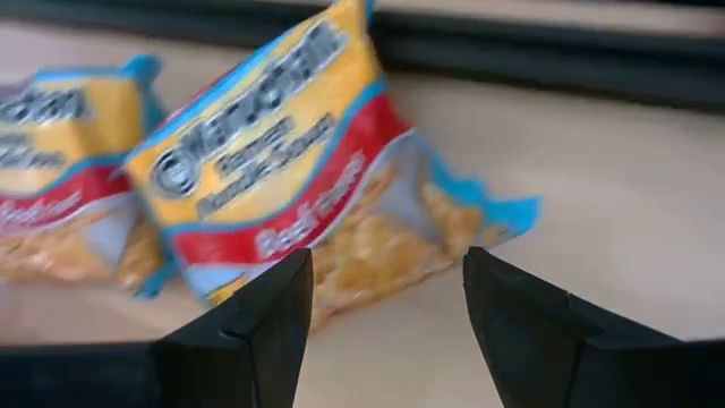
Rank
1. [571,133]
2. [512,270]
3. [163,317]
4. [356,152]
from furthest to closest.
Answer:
[163,317]
[571,133]
[356,152]
[512,270]

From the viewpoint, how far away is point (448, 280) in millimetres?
159

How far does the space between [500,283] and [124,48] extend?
235 millimetres

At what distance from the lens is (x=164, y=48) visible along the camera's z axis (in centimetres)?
20.0

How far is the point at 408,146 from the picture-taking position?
4.63 inches

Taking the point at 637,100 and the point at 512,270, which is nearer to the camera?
the point at 512,270

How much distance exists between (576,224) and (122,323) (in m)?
0.244

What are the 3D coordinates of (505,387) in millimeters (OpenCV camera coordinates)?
(33, 42, 84)

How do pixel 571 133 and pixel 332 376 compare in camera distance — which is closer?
pixel 571 133

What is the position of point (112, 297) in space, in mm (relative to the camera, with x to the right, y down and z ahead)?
(-148, 56, 217)

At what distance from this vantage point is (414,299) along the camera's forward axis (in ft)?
0.538

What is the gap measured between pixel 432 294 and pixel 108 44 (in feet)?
0.749

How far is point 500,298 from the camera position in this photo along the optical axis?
84 millimetres

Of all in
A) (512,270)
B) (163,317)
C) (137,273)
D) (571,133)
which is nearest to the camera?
(512,270)

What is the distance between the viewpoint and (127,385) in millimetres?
35

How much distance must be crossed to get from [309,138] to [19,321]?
10.20 inches

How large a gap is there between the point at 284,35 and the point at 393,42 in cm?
4.9

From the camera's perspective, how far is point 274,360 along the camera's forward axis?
6.9 centimetres

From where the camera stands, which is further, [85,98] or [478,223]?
[85,98]

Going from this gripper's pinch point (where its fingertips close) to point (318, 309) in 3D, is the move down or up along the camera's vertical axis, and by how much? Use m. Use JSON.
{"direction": "down", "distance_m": 0.019}

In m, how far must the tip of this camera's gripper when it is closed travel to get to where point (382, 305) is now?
0.065

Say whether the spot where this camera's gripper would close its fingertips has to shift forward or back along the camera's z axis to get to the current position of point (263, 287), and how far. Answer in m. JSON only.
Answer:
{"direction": "back", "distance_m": 0.032}

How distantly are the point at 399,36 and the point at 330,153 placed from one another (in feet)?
0.217

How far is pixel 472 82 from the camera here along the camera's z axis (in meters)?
0.154

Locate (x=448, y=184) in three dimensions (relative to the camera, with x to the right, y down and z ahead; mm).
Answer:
(30, -7, 127)

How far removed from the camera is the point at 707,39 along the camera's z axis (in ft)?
0.394

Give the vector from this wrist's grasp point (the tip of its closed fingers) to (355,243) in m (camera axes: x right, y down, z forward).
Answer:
(-0.013, -0.005, 0.012)
